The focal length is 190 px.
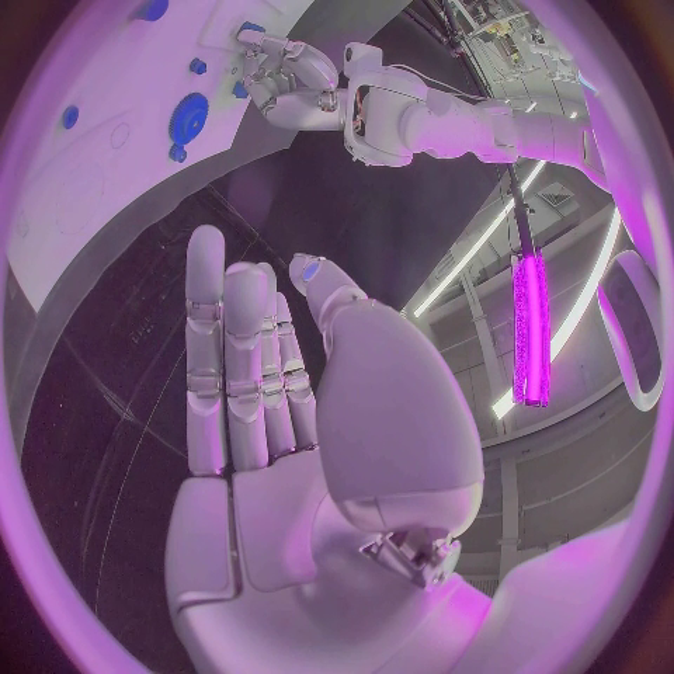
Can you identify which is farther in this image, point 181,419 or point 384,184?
point 384,184

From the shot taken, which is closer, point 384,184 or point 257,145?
point 257,145

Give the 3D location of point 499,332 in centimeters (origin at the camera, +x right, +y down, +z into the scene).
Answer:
(235.8, -5.8, 204.0)

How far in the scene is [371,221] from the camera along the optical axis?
1.006 metres

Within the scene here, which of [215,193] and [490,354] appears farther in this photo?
[490,354]

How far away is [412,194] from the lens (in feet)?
3.126

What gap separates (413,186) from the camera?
928mm

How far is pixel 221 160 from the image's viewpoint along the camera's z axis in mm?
286

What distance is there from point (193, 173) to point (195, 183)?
3.1 centimetres

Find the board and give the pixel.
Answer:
[100,170]

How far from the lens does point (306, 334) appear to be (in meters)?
0.982

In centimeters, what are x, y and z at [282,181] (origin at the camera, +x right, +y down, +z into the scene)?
(-23.9, -61.6, 79.7)

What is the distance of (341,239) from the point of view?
1.031m

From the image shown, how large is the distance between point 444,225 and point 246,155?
1232 millimetres

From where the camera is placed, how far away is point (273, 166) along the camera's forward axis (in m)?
0.747

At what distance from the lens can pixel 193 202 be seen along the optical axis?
2.113ft

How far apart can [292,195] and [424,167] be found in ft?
2.587

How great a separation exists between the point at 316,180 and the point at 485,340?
7.460 ft
